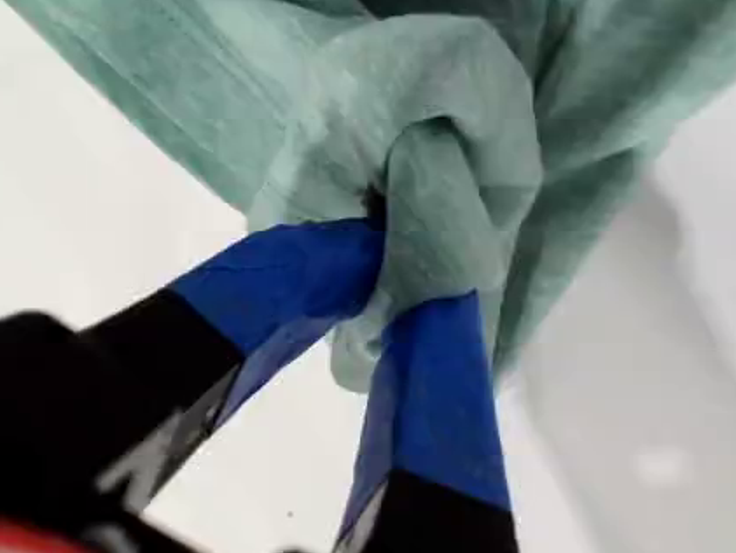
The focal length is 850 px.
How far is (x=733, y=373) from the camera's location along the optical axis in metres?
0.201

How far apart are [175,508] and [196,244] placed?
104 mm

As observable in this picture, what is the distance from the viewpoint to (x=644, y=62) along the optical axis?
175 millimetres

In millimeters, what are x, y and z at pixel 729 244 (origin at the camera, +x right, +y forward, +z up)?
(84, 197, 8)

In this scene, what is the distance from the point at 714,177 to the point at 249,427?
0.176 meters

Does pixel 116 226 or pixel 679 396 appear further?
pixel 116 226

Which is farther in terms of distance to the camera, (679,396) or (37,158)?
(37,158)

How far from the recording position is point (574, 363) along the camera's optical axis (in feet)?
0.732

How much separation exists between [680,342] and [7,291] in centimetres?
26.9

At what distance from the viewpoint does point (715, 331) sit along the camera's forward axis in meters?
0.202

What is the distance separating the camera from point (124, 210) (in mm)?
309

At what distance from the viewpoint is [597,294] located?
0.217 meters

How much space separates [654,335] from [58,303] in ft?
0.754

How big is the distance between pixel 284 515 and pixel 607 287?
0.477 feet

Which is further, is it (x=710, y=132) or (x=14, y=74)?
(x=14, y=74)

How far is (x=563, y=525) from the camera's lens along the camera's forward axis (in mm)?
235

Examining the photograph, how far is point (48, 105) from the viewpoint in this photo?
0.319m

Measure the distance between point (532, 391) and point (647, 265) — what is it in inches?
1.89

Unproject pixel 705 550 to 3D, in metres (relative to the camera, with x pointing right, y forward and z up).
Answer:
(0.085, 0.212, -0.069)

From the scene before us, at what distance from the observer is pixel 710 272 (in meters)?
0.200

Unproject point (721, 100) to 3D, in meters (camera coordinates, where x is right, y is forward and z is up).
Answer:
(0.080, 0.192, 0.040)
